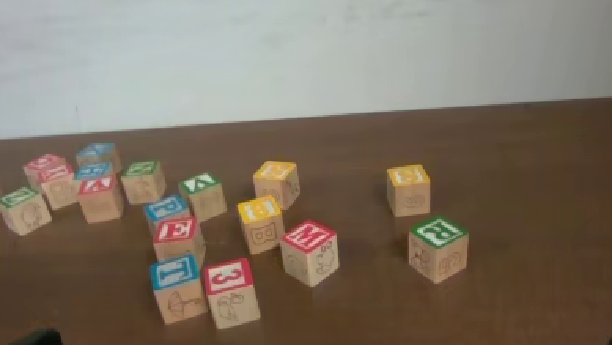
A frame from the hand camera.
What's the distance between the spot at (334, 251) and the spot at (143, 128) (centimeters)? Tell me briefly.
38.6 centimetres or so.
What is the Euclidean distance between the spot at (351, 325) and the spot at (52, 84) (centimeters)? Tell me briefly.
About 50.5 centimetres.
Is the spot at (334, 251) at a shallower depth than the spot at (143, 128)? (Y/N)
Y
how far away is the spot at (455, 180) from the camera in this shot
In centimeters, please. Tell me briefly.
46.8 centimetres from the camera.
Tell me the distance from the camera to the spot at (90, 191). In centimeters, please. Tell me briefly.
46.2 centimetres or so.
Is it the spot at (351, 325) or the spot at (123, 142) that's farther from the camera? Answer in a sentence.
It's the spot at (123, 142).
